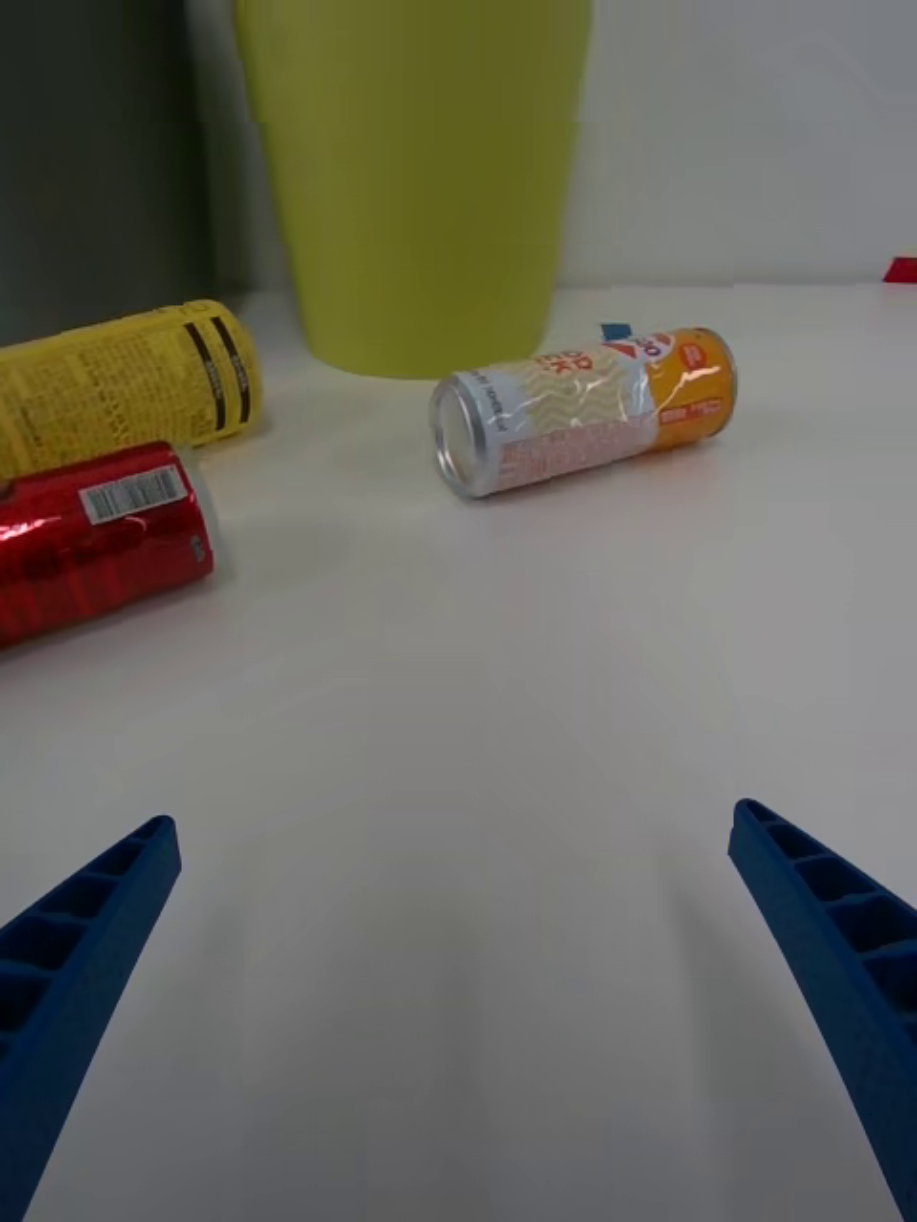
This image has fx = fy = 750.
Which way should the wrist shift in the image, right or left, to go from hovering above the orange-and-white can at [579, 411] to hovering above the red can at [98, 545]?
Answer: left
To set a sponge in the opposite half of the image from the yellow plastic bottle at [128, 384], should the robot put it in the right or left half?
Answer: right
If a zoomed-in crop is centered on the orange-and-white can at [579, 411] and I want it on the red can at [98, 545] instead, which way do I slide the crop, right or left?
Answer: left
